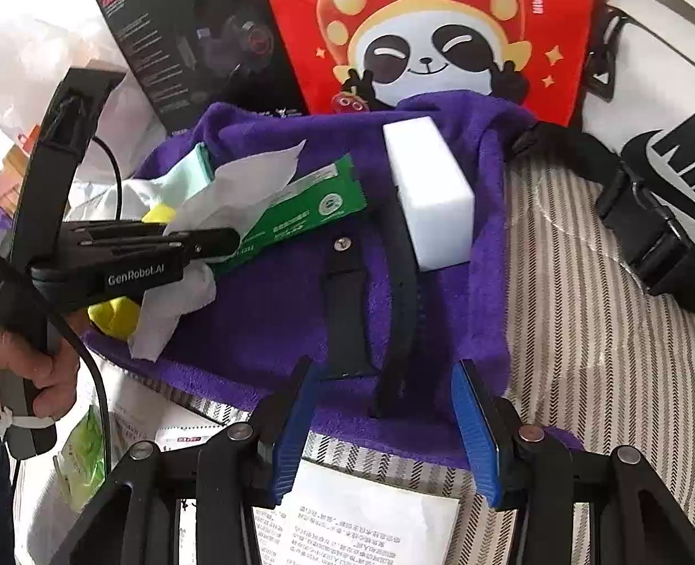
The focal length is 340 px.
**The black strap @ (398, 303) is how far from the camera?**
about 17.6 centimeters

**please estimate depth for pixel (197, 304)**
about 18.7 centimeters

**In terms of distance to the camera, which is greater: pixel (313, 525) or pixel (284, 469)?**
pixel (313, 525)

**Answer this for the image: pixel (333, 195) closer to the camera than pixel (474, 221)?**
nope

